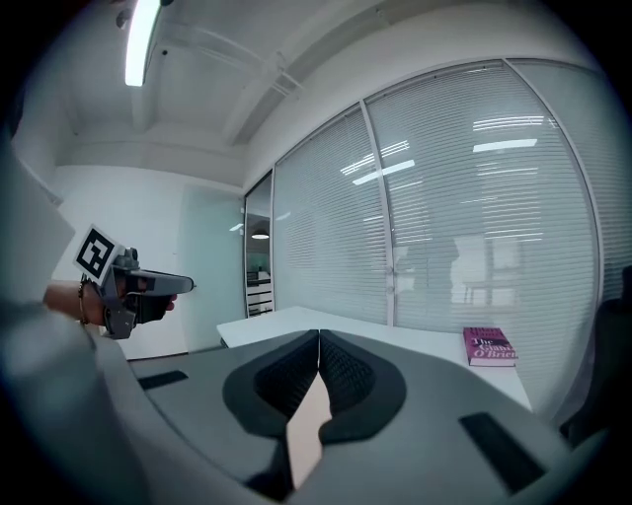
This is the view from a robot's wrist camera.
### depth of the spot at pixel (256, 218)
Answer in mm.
1897 millimeters

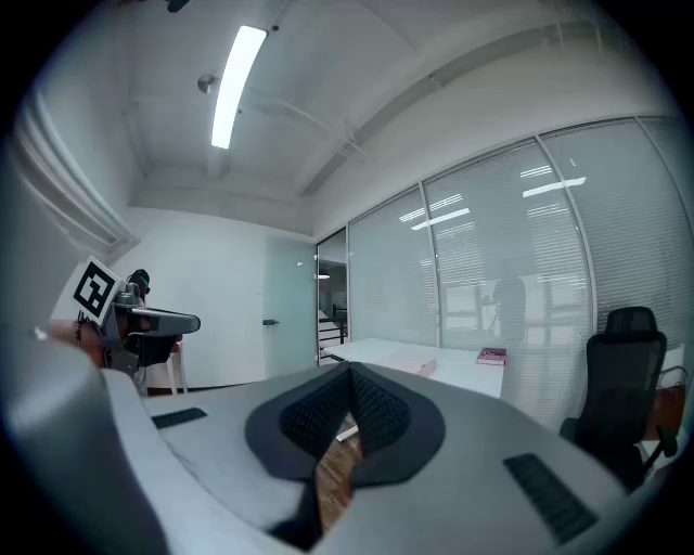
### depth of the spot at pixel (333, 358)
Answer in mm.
1159 millimeters

